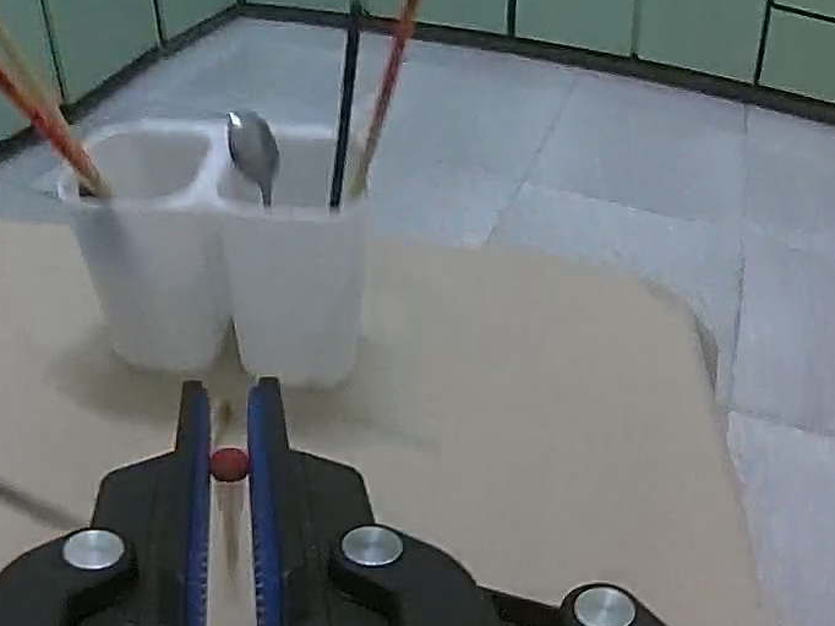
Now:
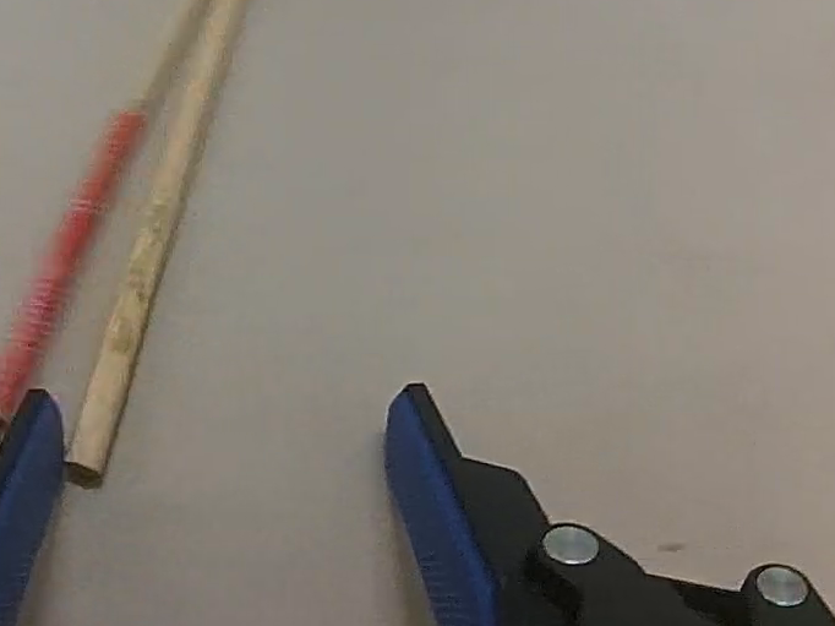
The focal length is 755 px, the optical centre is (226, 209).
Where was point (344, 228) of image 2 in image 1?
out of view
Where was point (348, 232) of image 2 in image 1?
out of view
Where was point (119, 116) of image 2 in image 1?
out of view
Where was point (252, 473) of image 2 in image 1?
out of view
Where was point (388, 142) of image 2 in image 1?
out of view
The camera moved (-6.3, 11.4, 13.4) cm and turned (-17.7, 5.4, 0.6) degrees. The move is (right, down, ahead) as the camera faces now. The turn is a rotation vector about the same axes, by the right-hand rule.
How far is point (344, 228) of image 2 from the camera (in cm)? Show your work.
In image 1: out of view, so can't triangulate
Estimated depth ≈ 15.4 cm
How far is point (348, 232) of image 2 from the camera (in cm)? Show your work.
In image 1: out of view, so can't triangulate
Estimated depth ≈ 15.4 cm
